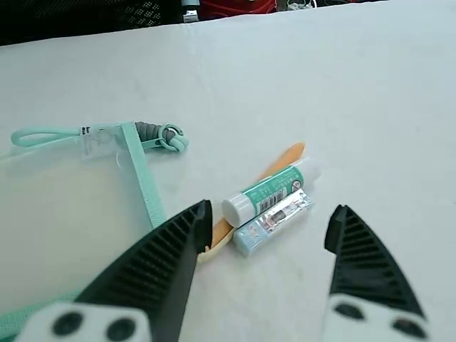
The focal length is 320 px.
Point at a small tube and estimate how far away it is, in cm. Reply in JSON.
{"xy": [255, 233], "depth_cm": 20.5}
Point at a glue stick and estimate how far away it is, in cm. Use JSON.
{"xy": [246, 204], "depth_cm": 20.4}
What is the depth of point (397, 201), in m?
0.24
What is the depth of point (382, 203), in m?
0.24
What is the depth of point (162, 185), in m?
0.24
